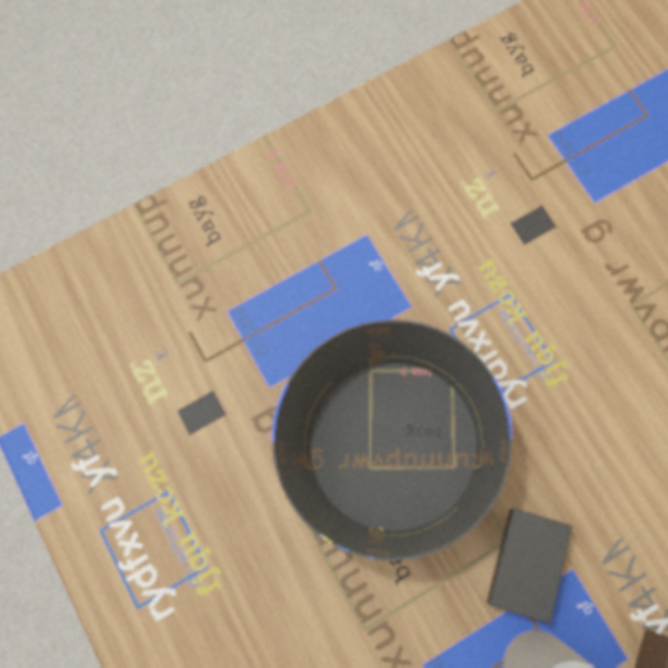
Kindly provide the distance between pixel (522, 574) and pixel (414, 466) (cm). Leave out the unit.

6.7

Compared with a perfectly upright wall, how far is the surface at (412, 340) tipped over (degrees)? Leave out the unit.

14

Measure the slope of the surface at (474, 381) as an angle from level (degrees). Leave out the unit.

76

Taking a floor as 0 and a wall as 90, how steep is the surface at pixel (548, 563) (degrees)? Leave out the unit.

0

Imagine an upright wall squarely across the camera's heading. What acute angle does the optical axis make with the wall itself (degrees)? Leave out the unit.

15

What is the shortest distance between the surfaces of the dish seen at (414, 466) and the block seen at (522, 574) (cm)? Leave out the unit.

1.7

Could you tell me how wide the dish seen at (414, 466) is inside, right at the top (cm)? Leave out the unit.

9.8

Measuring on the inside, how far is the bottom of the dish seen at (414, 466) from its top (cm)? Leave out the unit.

4.1

